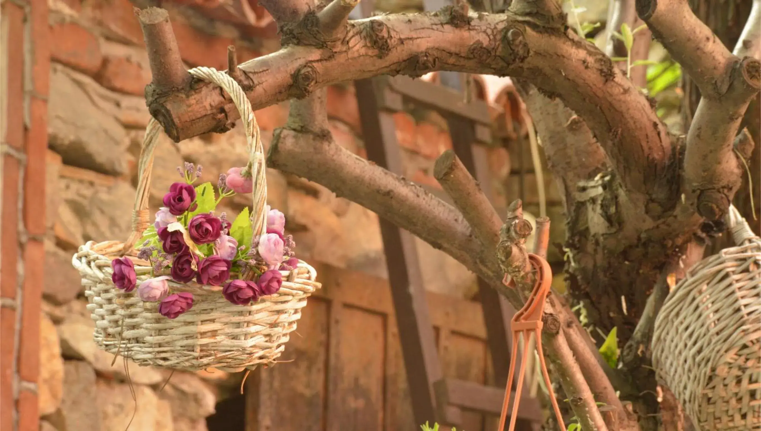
The longest visible dimension of the red brick at 32,309 is 0.24 m.
To fit around the artificial flower bouquet, the fingers should spread 0.21 m.
From the lens, the red brick at 32,309 is about 2.19 m away.
Of the hanging wicker basket at 209,307 and the small twig at 468,198, the lower depth value goes to the hanging wicker basket.
For the hanging wicker basket at 209,307, the width is 0.27 m.
The real width of the small twig at 468,198 is roughly 0.04 m.
The camera sees the artificial flower bouquet at a depth of 1.49 m.
